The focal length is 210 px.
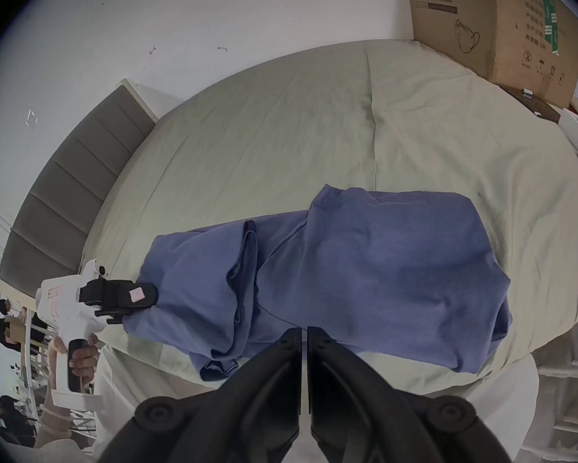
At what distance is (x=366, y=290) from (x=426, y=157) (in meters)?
0.205

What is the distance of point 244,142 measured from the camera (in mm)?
372

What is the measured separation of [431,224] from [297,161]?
0.207 m

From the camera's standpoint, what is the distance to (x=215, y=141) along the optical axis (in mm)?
423

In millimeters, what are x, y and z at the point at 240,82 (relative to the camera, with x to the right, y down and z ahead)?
(-201, -589, 669)

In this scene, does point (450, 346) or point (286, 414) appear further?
point (450, 346)

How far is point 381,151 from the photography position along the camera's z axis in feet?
0.804

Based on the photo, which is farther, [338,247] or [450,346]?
[338,247]

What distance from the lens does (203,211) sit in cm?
30.9

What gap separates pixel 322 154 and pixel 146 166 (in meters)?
0.605

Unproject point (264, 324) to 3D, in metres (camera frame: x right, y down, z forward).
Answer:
(-0.023, 0.084, 0.172)

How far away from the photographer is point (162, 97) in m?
0.908

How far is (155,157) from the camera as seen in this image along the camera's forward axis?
561 mm

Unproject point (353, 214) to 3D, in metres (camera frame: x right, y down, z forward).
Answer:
(0.056, -0.015, 0.173)

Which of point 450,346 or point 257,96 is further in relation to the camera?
point 257,96

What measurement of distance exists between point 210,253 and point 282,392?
0.167 meters

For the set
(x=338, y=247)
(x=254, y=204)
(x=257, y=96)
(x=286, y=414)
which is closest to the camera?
(x=286, y=414)

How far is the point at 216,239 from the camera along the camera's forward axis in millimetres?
207

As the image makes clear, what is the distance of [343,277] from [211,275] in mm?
128

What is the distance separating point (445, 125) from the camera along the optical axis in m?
0.238

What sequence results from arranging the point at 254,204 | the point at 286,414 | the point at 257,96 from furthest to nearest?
the point at 257,96 > the point at 254,204 > the point at 286,414

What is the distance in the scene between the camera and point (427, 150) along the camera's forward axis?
0.225 meters

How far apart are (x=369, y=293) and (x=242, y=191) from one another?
230 millimetres
